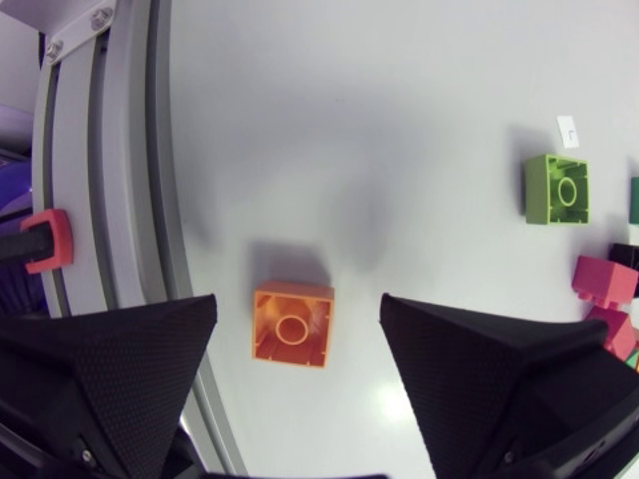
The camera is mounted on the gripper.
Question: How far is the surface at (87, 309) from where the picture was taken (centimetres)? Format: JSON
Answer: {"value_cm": 10.6}

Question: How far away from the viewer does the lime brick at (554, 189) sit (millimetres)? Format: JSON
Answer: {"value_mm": 108}

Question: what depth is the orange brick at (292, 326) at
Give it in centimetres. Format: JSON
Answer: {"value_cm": 12.3}

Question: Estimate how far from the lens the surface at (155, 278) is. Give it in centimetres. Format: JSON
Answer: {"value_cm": 11.0}

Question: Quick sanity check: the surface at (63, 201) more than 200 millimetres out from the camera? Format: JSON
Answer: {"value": false}

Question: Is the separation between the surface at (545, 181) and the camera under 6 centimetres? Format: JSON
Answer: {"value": false}

